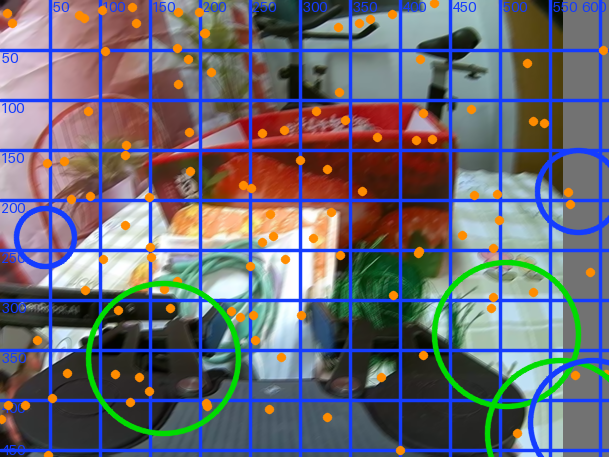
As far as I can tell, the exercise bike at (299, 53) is 87 centimetres from the camera.
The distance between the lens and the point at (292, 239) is 18 centimetres.
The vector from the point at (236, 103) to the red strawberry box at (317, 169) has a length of 80 centimetres.
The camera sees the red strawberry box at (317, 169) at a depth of 19 centimetres.
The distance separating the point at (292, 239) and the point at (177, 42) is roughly 80 centimetres.
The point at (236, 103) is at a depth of 83 centimetres.
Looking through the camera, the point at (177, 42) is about 59 centimetres away.
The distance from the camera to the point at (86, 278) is 34 centimetres.
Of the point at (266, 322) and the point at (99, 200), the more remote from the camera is the point at (99, 200).
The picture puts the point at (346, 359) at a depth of 7 centimetres.
